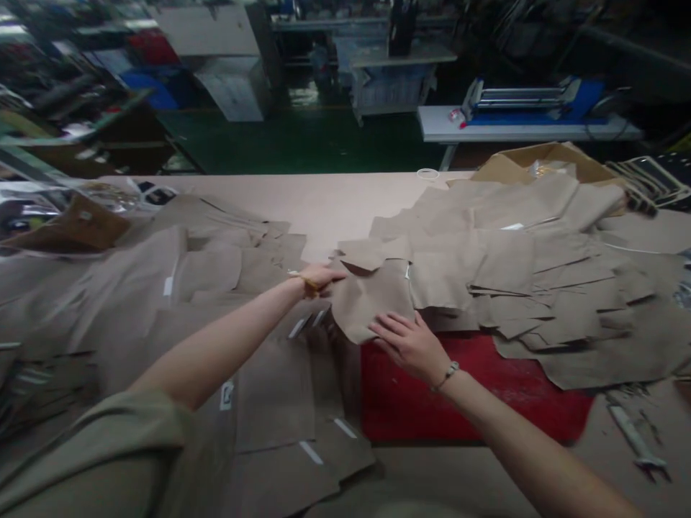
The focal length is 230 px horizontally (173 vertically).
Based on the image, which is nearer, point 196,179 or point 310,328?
point 310,328

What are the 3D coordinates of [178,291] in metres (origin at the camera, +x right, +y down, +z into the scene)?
(-0.406, 0.104, 0.579)

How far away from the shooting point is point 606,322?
0.479m

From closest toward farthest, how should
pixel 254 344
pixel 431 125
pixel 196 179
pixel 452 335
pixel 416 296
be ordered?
pixel 254 344, pixel 416 296, pixel 452 335, pixel 196 179, pixel 431 125

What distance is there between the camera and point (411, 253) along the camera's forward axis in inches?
23.57

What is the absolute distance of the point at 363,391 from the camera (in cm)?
47.3

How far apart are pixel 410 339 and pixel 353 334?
9.2 centimetres

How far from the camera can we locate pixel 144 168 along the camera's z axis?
162.1 cm

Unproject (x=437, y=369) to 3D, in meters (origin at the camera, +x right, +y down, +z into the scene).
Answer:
(0.136, 0.216, 0.327)

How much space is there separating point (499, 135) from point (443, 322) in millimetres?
1497

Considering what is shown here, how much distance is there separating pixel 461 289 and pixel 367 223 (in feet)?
1.436

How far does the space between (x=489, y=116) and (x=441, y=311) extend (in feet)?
5.018

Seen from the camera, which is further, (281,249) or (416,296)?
(281,249)

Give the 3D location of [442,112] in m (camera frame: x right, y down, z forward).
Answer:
(0.599, -1.202, 1.379)

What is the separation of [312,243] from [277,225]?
17.5 centimetres

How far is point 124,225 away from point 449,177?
1.181m

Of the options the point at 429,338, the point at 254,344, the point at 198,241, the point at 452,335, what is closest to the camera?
the point at 254,344

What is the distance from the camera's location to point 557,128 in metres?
1.206

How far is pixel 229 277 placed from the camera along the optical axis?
594mm

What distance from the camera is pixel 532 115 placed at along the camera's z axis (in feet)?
3.987

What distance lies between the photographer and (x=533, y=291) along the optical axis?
0.528 meters

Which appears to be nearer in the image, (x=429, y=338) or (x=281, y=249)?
(x=429, y=338)

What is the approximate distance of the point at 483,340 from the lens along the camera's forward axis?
1.628 ft
